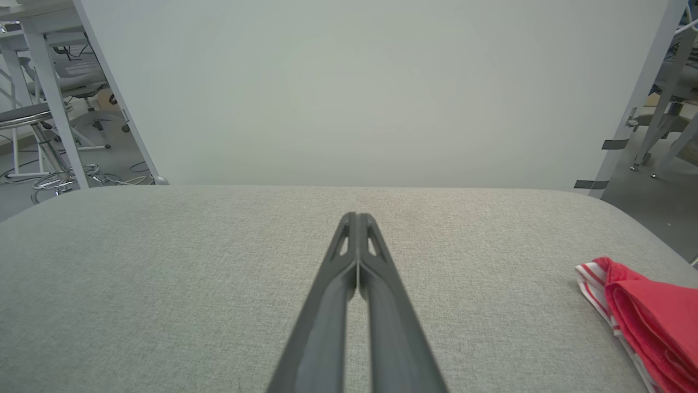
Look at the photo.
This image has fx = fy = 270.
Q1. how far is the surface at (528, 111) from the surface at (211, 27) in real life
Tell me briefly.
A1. approx 681 mm

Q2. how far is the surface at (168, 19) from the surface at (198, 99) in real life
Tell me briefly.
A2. approx 176 mm

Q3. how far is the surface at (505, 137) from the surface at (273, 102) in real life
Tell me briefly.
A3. approx 518 mm

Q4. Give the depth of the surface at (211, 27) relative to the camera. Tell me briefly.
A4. Looks like 565 mm.

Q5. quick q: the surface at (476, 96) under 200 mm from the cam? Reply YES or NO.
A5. NO.

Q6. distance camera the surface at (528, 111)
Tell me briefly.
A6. 522 mm or so.

